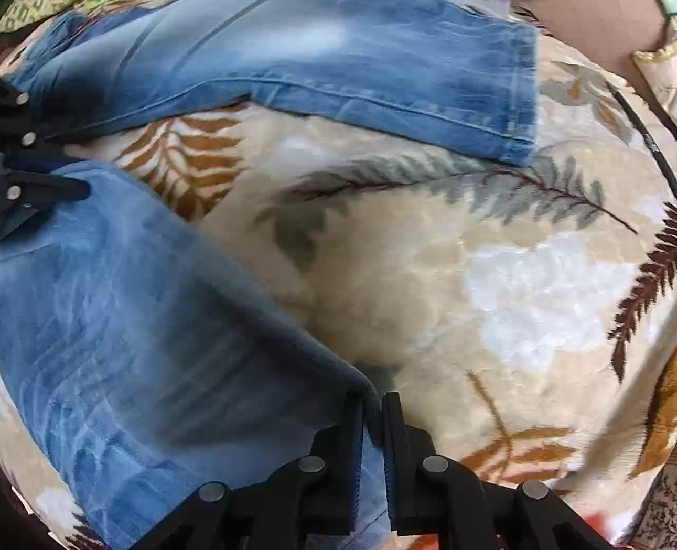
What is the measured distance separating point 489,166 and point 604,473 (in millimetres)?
197

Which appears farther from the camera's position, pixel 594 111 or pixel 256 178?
pixel 594 111

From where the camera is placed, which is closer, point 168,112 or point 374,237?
point 374,237

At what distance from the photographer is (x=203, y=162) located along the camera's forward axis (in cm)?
17.1

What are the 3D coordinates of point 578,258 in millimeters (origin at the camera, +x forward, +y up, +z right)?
(166, 15, 152)

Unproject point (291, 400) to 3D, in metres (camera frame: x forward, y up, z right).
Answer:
(0.124, -0.051, -0.020)

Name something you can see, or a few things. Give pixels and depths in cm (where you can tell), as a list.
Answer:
- pants (127, 314): 12.6 cm
- dark thin rod (652, 143)

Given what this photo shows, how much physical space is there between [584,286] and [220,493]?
0.216 m

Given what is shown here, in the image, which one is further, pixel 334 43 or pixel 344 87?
pixel 334 43

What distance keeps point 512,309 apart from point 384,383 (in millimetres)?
81

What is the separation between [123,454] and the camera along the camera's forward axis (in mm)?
123

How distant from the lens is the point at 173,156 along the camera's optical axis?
0.565 ft

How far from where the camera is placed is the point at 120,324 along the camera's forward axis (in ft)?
0.419

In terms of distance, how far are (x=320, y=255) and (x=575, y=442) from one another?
184 mm

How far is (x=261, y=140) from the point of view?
0.574 ft

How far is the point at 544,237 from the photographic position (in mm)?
168

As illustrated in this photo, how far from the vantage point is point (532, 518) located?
4.5 cm

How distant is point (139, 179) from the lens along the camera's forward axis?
0.168 m
